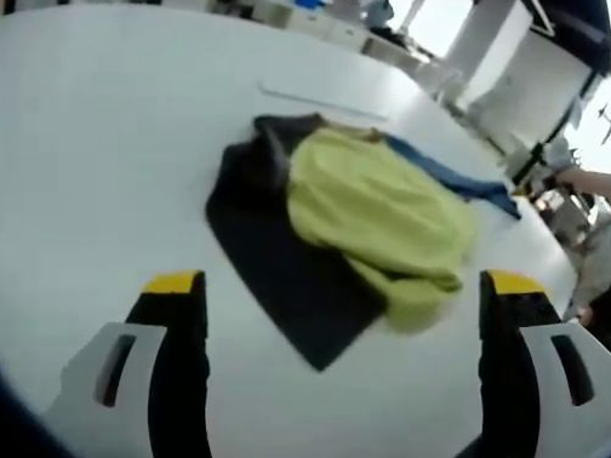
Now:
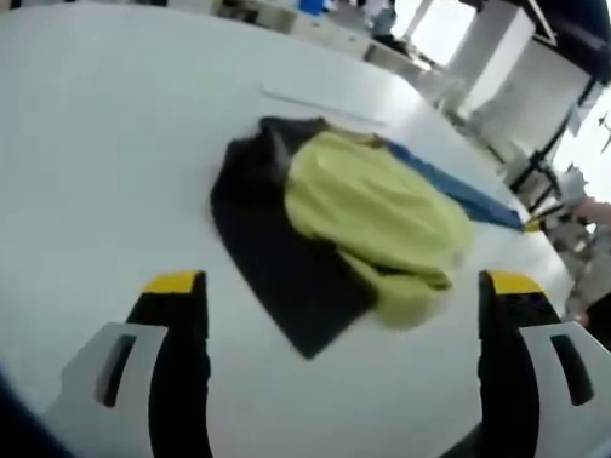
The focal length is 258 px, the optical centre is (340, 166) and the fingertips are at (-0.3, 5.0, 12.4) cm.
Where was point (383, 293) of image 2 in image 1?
[393, 299]
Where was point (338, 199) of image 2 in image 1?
[340, 200]
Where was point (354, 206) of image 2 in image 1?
[357, 207]
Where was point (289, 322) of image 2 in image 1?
[291, 328]
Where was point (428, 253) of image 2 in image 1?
[436, 254]
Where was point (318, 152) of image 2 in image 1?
[316, 149]
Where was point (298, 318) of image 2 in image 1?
[302, 323]
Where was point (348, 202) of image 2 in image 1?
[350, 203]
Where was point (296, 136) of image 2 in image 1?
[292, 133]
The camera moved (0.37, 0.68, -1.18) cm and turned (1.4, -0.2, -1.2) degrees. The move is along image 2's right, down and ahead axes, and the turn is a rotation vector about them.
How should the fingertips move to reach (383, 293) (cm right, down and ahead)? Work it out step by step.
In image 1: (393, 299)
Lens distortion: too large to triangulate
Depth by eye ~ 20.8 cm
Right of the camera ~ 3.8 cm
Down from the camera ~ 11.4 cm
From the fingertips = (right, down, depth) - fingertips = (3.8, 11.4, 20.8) - (-0.3, 5.0, 12.4) = (4.1, 6.4, 8.4) cm
Between the fingers? no
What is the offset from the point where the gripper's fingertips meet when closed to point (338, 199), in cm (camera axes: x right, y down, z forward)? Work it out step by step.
In image 1: (340, 200)
Lens distortion: small
With the camera's turn undone = (340, 200) rotated by (-1.4, 0.2, 1.2) degrees = (340, 206)
Parallax in y = 206 - 199 = 7 px, too small to triangulate
Depth by eye ~ 28.4 cm
Right of the camera = (x - centre x) * depth / focal length = (338 - 340) * 28.4 / 258 = -0.2 cm
Down from the camera = (y - centre y) * depth / focal length = (199 - 166) * 28.4 / 258 = 3.6 cm
From the fingertips = (right, down, depth) - fingertips = (-0.2, 3.6, 28.4) - (-0.3, 5.0, 12.4) = (0.1, -1.4, 16.0) cm
Between the fingers? no
